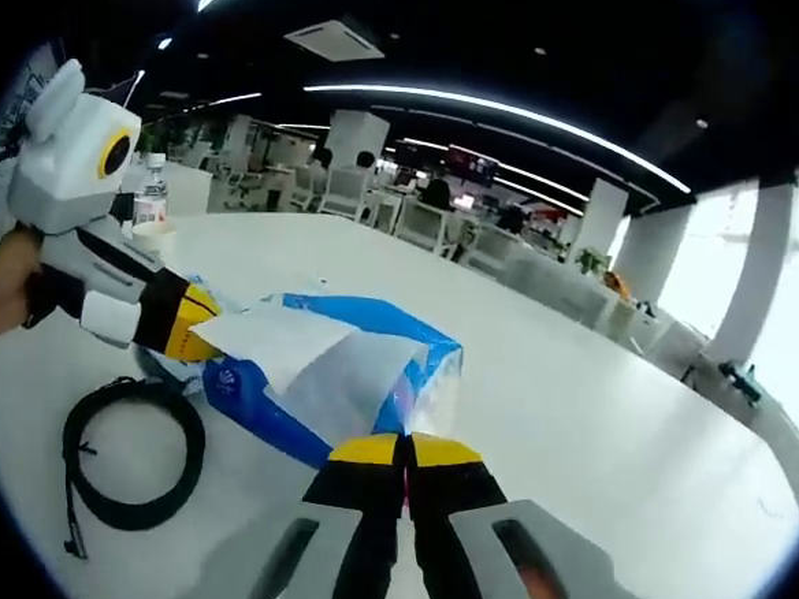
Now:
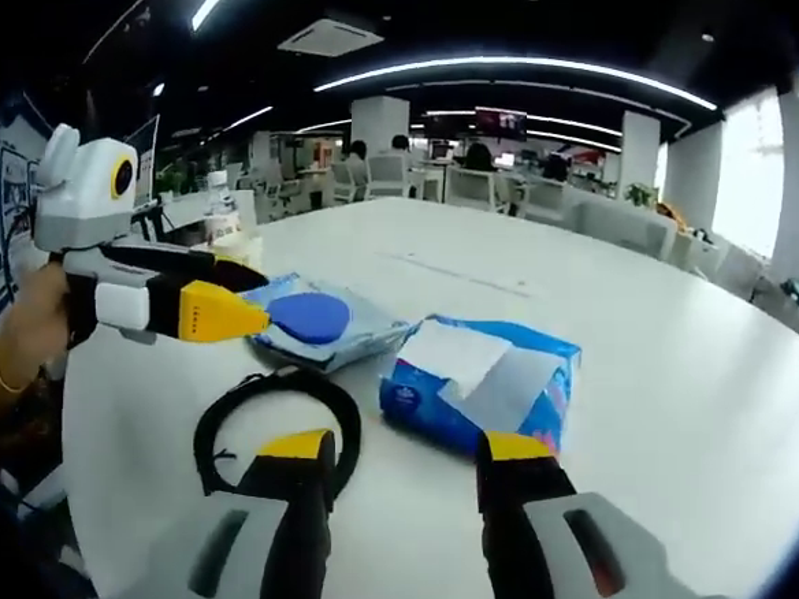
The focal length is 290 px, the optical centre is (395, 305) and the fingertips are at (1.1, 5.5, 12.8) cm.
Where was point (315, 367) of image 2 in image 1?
[176, 385]
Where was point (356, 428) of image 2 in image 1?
[198, 454]
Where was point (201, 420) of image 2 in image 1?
[73, 411]
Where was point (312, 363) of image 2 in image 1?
[175, 381]
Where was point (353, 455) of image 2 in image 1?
[194, 475]
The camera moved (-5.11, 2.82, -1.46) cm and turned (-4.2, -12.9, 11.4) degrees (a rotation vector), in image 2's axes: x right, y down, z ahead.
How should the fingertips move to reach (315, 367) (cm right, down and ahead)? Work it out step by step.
Same point in image 1: (176, 385)
Lens distortion: too large to triangulate
Depth ≈ 24.4 cm
Right of the camera ≈ -7.1 cm
Down from the camera ≈ 5.5 cm
From the fingertips = (right, down, depth) - fingertips = (-7.1, 5.5, 24.4) - (1.1, 5.5, 12.8) = (-8.2, 0.0, 11.6) cm
Between the fingers? no
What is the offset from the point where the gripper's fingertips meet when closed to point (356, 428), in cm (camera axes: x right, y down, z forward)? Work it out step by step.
Same point in image 1: (198, 454)
Lens distortion: too large to triangulate
Depth ≈ 19.3 cm
Right of the camera ≈ -2.8 cm
Down from the camera ≈ 8.9 cm
From the fingertips = (right, down, depth) - fingertips = (-2.8, 8.9, 19.3) - (1.1, 5.5, 12.8) = (-3.9, 3.4, 6.5) cm
Between the fingers? no
